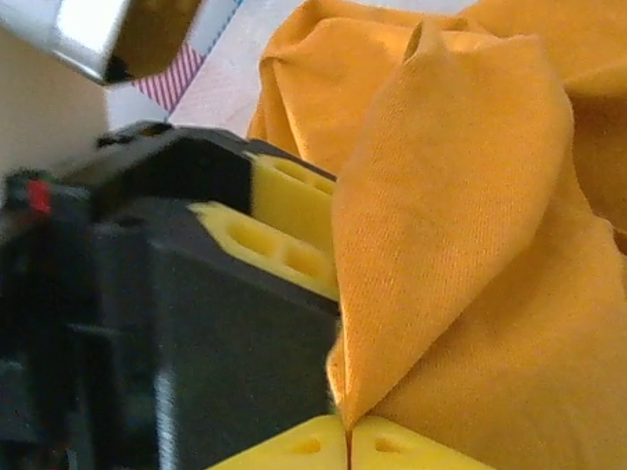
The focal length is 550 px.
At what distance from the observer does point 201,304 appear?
95 millimetres

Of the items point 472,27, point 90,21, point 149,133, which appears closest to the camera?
point 90,21

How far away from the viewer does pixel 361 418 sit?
0.086 m

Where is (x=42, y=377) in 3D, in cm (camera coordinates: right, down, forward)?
(-5.0, 2.6, 10.2)

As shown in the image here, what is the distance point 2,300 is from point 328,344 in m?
0.061

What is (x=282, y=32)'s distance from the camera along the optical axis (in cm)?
30.3

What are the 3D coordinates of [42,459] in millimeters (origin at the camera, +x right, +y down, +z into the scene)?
(-53, 44, 108)

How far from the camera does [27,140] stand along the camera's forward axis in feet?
0.389

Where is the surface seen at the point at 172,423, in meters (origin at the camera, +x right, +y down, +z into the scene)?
(-0.026, 0.035, 0.102)

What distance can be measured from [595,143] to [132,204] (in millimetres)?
180

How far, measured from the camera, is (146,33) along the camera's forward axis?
106 mm

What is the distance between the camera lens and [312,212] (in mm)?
153

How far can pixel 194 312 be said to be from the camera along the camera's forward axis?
0.095 m

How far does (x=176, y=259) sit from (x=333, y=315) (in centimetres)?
2.8

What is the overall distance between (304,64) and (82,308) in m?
0.214

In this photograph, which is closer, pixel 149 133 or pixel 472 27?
pixel 149 133

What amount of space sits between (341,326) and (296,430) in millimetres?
18

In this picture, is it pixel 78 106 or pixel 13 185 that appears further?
pixel 78 106

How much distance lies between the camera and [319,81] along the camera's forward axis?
284 mm

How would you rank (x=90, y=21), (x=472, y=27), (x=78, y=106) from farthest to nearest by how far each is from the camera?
(x=472, y=27) > (x=78, y=106) > (x=90, y=21)

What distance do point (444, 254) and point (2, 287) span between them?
0.080 metres

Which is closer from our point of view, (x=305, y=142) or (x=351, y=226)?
(x=351, y=226)

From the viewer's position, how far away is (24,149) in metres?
0.118
